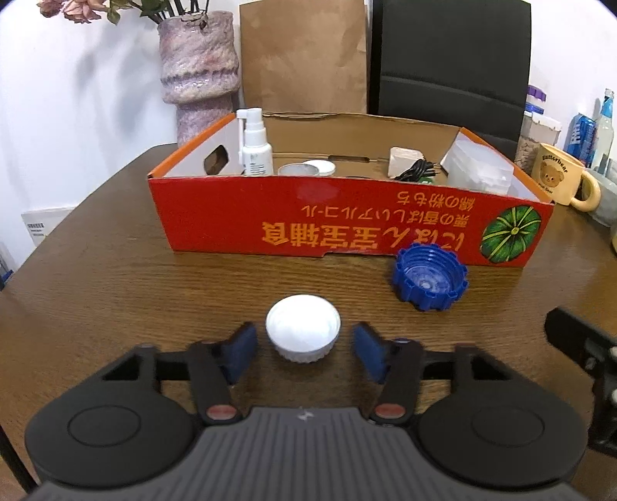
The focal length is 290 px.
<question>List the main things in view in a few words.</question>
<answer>Cardboard box, bottle caps, spray bottle, vase, mug, paper bag, gripper</answer>
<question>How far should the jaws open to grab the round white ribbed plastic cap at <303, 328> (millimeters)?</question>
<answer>41</answer>
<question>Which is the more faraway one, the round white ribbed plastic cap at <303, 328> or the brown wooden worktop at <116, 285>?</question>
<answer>brown wooden worktop</answer>
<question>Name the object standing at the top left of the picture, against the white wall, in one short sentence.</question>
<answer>It is a pinkish-grey vase holding flowers.</answer>
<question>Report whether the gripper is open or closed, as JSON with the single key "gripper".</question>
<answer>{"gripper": "open"}</answer>
